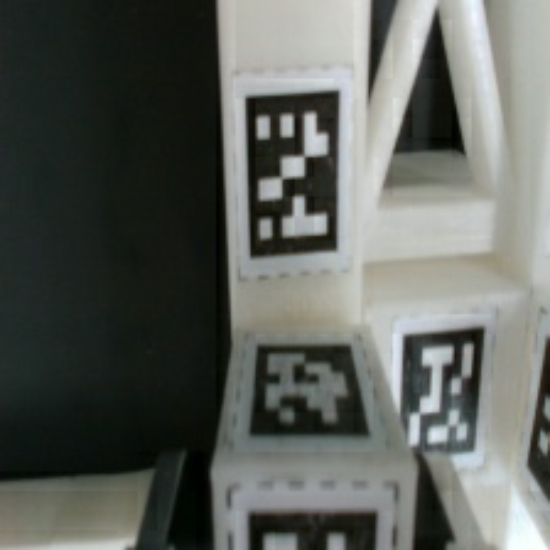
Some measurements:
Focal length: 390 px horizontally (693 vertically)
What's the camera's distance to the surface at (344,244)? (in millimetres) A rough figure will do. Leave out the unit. 88
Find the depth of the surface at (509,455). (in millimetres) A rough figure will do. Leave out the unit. 100
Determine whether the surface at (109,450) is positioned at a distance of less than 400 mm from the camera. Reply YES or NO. YES
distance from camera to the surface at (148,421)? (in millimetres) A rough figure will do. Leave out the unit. 206
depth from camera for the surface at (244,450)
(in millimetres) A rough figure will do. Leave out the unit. 60
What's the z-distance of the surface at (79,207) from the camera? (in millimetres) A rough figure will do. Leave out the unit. 183
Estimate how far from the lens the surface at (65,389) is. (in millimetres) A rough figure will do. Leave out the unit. 200
